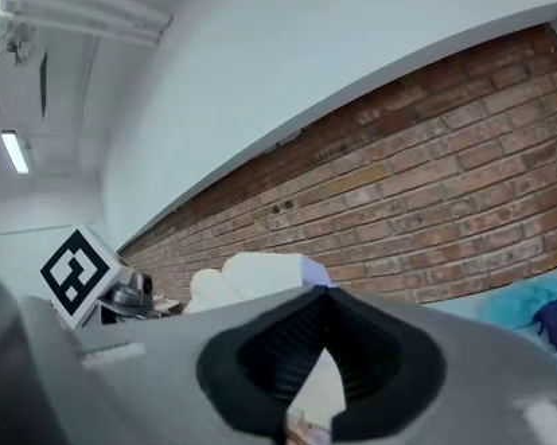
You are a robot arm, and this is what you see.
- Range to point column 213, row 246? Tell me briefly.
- I'd estimate 117.5 cm.
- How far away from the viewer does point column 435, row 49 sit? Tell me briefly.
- About 27.2 cm.
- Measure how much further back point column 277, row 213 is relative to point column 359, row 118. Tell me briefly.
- Depth difference is 28.4 cm.
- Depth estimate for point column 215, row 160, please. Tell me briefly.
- It's 79.7 cm away.
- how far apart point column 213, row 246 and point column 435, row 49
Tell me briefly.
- About 127.2 cm apart.
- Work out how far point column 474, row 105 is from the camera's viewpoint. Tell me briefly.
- I'd say 31.7 cm.
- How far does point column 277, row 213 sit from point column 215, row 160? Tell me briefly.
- Roughly 32.6 cm.
